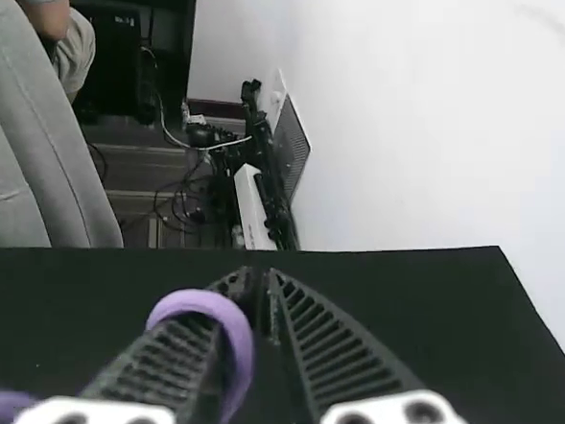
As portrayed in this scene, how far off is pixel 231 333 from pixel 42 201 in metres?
0.57

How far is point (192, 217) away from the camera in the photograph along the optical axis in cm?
143.7

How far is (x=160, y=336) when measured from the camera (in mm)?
98

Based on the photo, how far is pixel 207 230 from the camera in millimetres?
1403

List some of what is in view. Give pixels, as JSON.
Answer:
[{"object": "purple strap", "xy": [234, 321]}]

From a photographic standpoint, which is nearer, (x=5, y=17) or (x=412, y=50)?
(x=5, y=17)

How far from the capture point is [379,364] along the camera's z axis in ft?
0.30

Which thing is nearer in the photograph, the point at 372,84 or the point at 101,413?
the point at 101,413

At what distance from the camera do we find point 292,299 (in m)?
0.11

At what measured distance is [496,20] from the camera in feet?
1.66

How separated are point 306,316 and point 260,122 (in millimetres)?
1282

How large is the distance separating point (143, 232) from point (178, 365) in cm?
135.6

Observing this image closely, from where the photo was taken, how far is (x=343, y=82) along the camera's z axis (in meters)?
0.87

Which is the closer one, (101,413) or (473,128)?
(101,413)

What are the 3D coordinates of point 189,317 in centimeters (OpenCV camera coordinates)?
(-2.3, 2.6, 10.6)

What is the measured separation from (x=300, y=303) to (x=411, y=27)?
0.65 m

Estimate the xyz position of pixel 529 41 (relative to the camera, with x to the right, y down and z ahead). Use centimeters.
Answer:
(26.7, -18.5, 46.7)

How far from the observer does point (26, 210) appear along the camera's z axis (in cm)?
55.5
